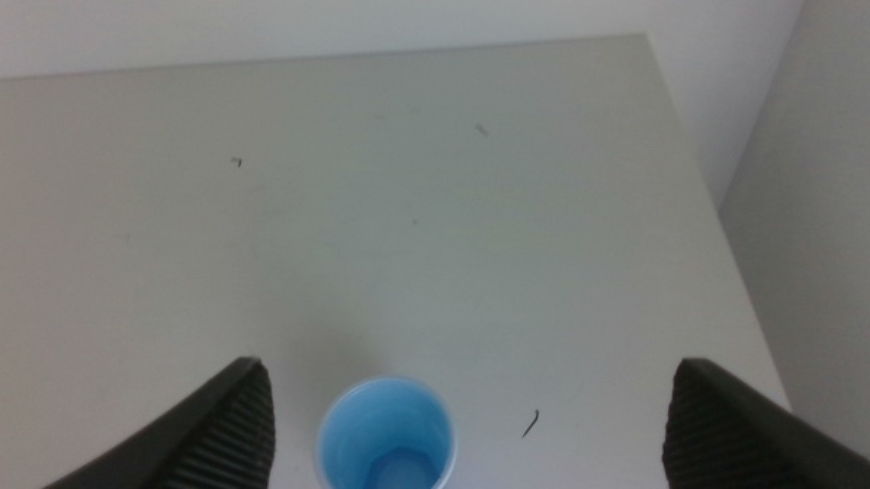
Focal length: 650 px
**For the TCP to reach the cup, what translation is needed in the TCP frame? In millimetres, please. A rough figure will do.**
About 35 mm left, 174 mm down and 217 mm forward.

